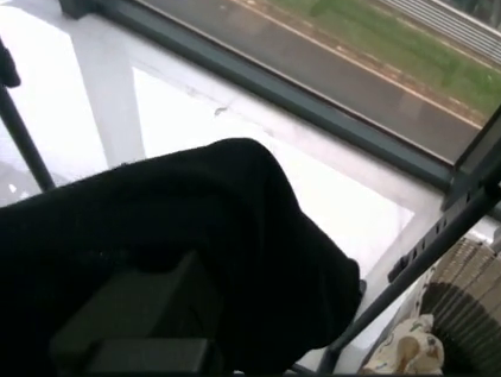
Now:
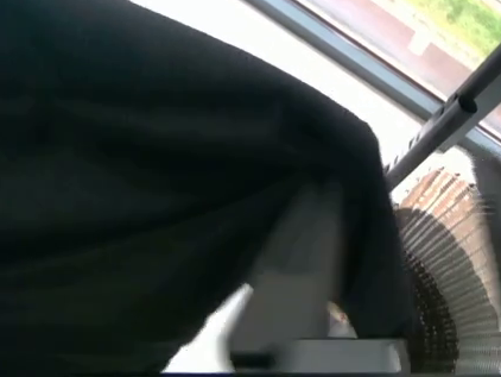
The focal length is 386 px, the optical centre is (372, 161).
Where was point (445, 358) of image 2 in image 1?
out of view
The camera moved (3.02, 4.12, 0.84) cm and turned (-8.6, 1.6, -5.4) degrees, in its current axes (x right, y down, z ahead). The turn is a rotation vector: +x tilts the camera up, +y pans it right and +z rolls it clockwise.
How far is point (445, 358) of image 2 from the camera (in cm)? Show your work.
Match in image 1: out of view, so can't triangulate
Depth ≈ 94.8 cm
